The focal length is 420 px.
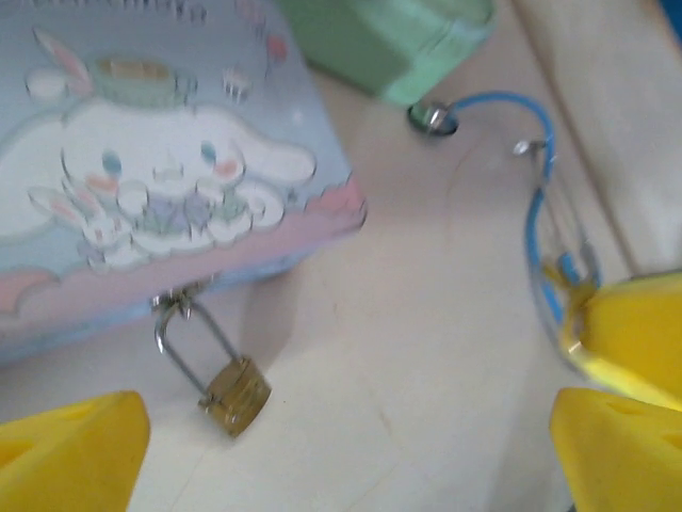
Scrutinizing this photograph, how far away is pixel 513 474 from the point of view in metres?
0.30

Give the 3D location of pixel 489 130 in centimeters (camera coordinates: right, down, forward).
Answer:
(15.5, -13.1, 43.8)

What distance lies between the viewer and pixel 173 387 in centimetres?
19.6

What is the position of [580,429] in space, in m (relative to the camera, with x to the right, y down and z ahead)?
(0.048, 0.035, 0.084)

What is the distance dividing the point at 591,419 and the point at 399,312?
0.21m

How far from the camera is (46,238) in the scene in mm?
122

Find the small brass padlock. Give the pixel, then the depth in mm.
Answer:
(237, 395), 191 mm

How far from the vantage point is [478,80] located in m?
0.47

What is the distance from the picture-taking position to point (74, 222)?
0.13 metres

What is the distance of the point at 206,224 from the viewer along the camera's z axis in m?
0.15

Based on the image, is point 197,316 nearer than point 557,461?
Yes

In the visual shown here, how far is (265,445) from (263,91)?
0.559ft

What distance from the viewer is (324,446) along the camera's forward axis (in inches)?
8.93

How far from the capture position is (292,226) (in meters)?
0.17

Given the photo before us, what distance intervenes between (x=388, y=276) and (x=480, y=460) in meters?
0.14

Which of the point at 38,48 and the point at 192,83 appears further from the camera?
the point at 192,83

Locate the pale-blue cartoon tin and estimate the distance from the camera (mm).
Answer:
(139, 160), 145 mm

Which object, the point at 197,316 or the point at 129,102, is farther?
the point at 197,316

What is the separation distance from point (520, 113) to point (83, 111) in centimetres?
47.8
